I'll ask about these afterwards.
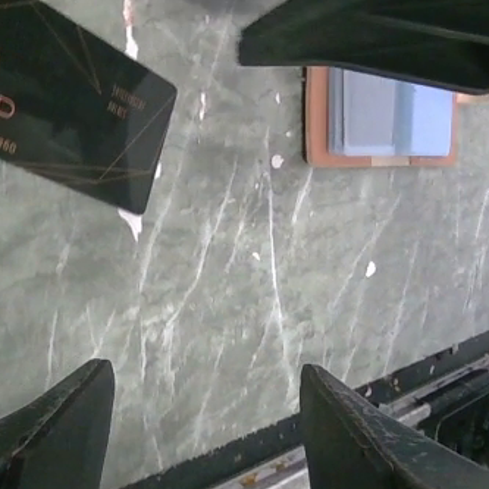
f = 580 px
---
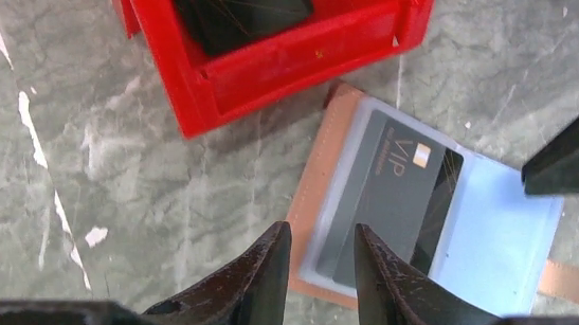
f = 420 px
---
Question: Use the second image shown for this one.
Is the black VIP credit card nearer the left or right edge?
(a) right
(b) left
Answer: a

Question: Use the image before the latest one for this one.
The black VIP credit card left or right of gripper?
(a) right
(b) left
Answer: b

